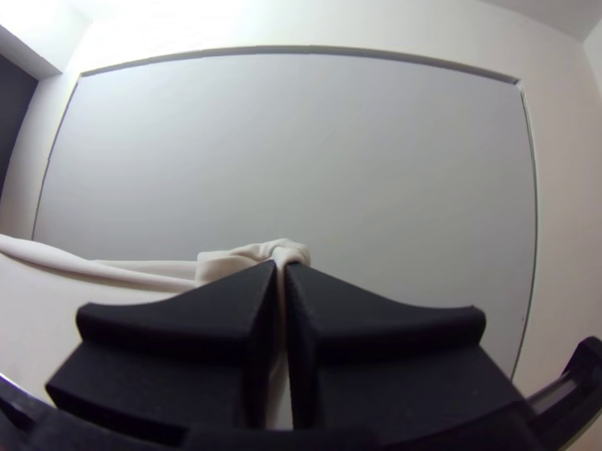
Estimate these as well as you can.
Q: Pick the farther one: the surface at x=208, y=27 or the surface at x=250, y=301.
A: The surface at x=208, y=27 sits farther back.
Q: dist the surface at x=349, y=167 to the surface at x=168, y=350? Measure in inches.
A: I get 27.8 inches.
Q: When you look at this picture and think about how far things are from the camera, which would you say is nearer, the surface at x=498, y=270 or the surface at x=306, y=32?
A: The surface at x=498, y=270 is the nearer one.
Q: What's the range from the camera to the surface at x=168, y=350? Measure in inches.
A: Somewhere near 1.5 inches.
